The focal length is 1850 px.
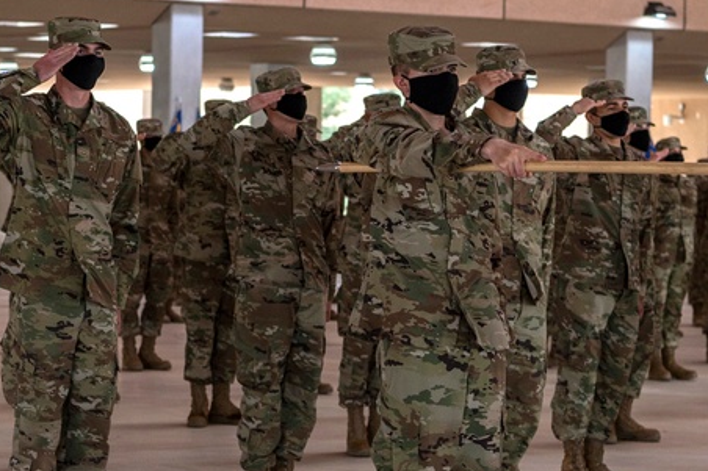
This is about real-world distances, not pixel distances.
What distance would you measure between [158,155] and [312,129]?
3500 millimetres

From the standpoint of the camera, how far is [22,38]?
77.8 ft

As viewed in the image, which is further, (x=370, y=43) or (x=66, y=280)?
(x=370, y=43)

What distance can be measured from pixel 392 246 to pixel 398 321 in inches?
8.7

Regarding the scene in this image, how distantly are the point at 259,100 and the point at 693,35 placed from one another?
50.2 feet

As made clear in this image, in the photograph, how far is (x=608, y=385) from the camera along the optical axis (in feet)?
29.7

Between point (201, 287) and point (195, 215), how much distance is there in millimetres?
470

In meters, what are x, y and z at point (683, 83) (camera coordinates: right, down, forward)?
(5.81, -2.68, 33.19)

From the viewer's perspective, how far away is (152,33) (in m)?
19.4

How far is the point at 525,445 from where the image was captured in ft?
24.8

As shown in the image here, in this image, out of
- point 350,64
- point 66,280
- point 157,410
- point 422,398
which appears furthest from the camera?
point 350,64

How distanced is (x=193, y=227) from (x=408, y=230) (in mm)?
6061

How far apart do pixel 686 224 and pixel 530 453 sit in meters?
4.94

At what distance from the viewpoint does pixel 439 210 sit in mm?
5381

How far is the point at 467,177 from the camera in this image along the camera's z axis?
5432mm

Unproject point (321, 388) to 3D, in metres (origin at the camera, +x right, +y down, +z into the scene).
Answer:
(-0.23, 1.09, 13.07)

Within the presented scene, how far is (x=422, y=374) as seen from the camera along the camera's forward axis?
17.5 ft

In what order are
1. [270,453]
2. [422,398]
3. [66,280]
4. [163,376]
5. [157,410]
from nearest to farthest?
1. [422,398]
2. [66,280]
3. [270,453]
4. [157,410]
5. [163,376]

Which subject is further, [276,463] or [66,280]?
[276,463]

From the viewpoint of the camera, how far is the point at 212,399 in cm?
1221

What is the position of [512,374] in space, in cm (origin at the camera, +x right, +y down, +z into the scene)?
(64, 56, 753)

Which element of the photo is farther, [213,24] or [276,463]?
[213,24]

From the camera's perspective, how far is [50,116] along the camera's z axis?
21.6 feet
